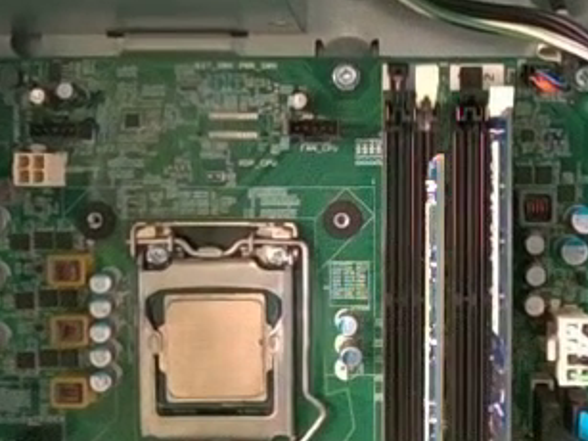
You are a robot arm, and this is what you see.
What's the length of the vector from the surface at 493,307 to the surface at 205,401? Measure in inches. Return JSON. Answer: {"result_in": 3.6}
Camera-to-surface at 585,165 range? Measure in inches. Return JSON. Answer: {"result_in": 8.8}
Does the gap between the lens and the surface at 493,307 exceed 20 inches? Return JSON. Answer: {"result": false}
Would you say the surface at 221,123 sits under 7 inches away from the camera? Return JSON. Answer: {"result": false}
